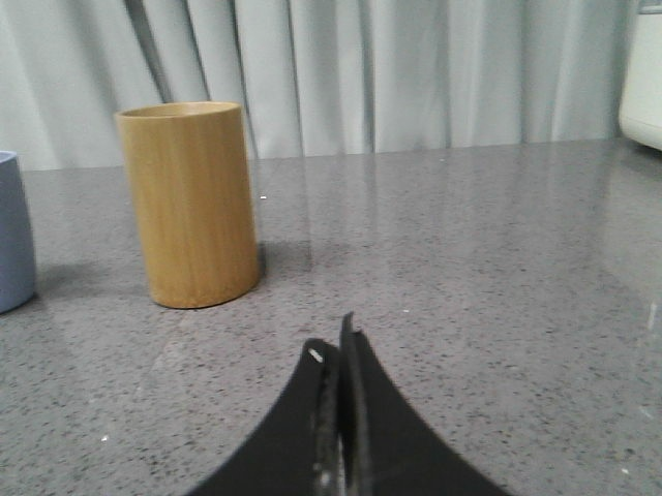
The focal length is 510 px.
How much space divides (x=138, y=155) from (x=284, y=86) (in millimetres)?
452

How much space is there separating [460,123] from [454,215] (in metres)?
0.298

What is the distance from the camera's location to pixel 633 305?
1.035 ft

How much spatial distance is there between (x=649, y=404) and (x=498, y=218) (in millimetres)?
254

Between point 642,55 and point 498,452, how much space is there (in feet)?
1.834

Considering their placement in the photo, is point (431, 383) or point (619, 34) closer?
point (431, 383)

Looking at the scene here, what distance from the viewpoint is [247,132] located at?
0.768 meters

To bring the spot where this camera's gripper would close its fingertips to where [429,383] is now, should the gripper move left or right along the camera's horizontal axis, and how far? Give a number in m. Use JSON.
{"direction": "right", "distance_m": 0.049}

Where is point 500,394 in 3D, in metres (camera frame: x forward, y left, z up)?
(0.249, -0.084, -0.077)

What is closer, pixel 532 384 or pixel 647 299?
pixel 532 384

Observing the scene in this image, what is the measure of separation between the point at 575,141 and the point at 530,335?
539mm

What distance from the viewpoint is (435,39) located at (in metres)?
0.703

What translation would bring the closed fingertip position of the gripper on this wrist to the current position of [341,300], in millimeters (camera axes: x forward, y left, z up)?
(232, -7, -12)

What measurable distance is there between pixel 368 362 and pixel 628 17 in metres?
0.755

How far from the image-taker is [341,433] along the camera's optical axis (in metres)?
0.097

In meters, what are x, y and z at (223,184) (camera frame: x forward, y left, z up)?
(0.332, 0.068, 0.034)

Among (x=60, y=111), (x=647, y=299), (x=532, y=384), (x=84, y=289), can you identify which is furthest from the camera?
(x=60, y=111)

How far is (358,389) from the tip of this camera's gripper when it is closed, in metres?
0.029

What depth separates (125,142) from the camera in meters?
0.319

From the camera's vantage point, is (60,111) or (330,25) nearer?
(330,25)

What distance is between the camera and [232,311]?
0.345 meters

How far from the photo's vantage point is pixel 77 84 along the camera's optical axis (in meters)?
0.744

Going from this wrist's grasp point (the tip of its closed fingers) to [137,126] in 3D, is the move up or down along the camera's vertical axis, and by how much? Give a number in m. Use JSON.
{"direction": "up", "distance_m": 0.098}

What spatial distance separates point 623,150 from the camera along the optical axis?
2.190 feet

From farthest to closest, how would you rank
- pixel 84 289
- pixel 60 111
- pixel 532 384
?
1. pixel 60 111
2. pixel 84 289
3. pixel 532 384

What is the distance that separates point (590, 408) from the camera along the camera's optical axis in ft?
0.775

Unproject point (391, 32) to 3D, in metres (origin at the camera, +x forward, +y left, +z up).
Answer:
(0.691, -0.086, 0.275)
